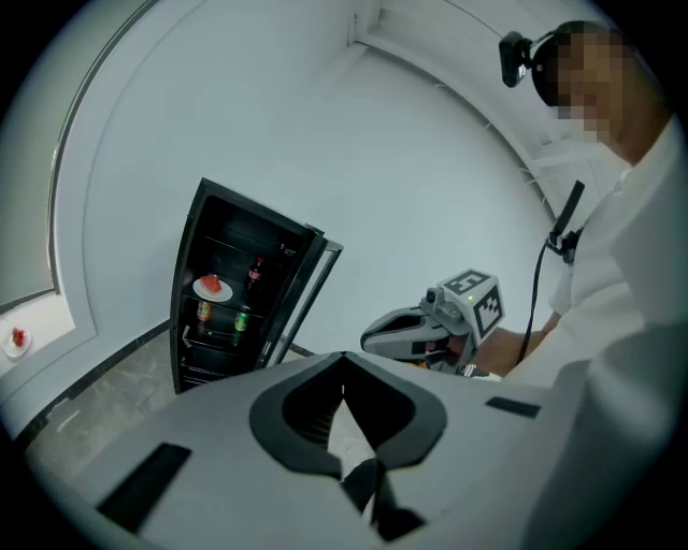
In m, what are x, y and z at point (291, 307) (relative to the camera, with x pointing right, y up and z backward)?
(-0.180, -0.114, -0.537)

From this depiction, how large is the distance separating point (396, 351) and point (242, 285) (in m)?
0.74

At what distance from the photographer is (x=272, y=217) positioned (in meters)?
0.43

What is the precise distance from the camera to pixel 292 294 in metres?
0.52

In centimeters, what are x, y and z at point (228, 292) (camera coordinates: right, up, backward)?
(-45.7, -7.1, -56.0)

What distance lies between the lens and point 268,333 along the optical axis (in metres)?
0.55

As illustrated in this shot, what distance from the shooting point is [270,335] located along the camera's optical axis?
552mm

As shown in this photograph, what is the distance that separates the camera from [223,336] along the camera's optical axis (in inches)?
26.54

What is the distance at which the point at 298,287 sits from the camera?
0.52 metres

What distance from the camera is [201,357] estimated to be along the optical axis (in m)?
0.64

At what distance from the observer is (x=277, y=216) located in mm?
440

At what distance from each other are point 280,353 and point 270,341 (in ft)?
1.48

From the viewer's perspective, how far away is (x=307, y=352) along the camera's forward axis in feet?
3.62

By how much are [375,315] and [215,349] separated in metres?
0.96

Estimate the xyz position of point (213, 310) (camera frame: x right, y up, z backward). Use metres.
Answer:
(-0.628, -0.175, -0.647)
